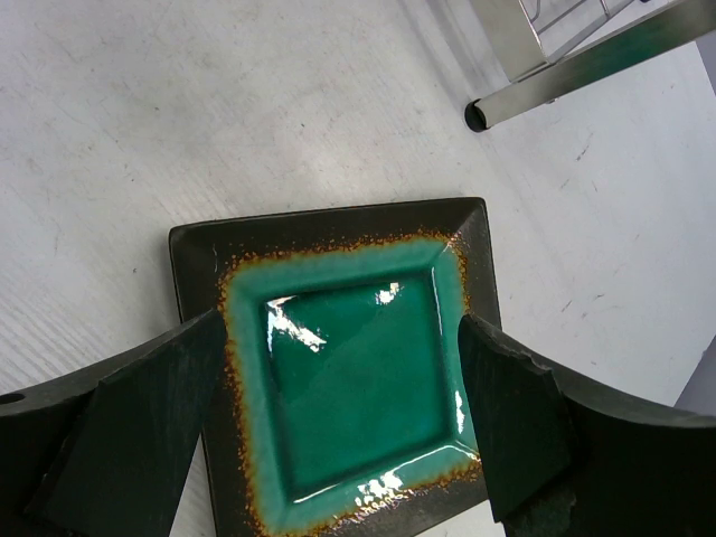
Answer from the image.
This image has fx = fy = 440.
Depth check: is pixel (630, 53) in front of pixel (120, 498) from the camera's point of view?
No
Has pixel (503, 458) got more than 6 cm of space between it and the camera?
Yes
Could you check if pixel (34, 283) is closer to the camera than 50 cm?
Yes
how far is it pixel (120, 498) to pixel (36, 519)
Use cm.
~2.0 cm
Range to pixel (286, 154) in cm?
~26.3 cm
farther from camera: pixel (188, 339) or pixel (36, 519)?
Pixel (188, 339)
